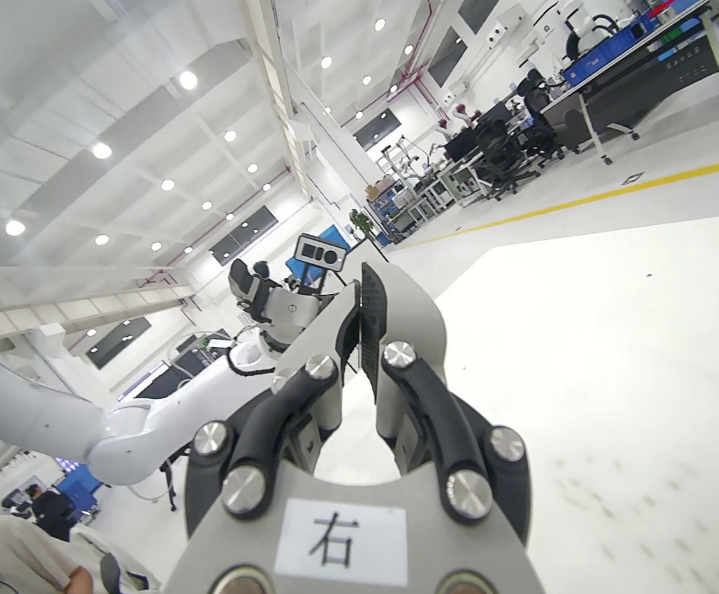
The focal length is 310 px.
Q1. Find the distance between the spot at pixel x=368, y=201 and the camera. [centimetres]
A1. It's roughly 572.9 cm from the lens.

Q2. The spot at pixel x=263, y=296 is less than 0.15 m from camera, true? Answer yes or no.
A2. No

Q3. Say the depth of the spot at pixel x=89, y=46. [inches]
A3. It's 79.5 in away.

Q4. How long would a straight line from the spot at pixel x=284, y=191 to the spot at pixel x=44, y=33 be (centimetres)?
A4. Roughly 446.4 cm in a straight line.

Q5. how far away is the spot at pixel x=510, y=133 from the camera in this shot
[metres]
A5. I'd say 4.045 m.

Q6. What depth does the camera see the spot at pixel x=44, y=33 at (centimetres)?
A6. The spot at pixel x=44, y=33 sits about 171.6 cm away.

